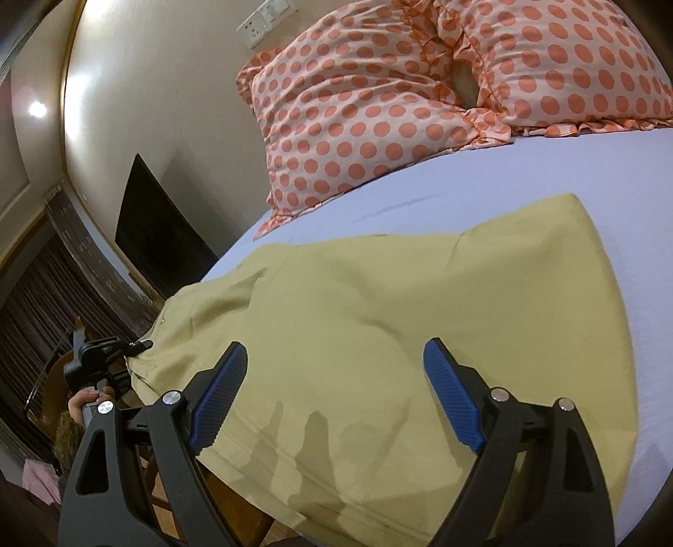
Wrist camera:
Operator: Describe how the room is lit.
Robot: Indoor artificial light, somewhat dim
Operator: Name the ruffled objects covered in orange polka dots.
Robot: Pillows
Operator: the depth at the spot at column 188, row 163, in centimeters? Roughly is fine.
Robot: Depth: 83 cm.
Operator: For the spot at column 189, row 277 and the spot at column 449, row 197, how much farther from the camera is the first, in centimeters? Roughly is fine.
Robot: About 85 cm further away.
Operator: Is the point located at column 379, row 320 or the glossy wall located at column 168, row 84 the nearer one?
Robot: The point located at column 379, row 320, I think.
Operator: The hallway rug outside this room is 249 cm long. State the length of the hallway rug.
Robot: The hallway rug is 249 cm long.
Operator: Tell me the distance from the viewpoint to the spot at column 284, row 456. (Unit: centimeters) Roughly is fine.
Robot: That's 12 cm.
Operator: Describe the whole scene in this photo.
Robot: A tilted wide-angle view shows a bed covered in a pale lavender sheet, with ruffled polka-dot pillows and a yellowish-green cloth draped over its edge. Dark gripper jaws with blue pads reach in from the bottom, and a hand holds another dark device at the left. A dark flat panel, a wall switch plate and dark curtains are visible in the background.
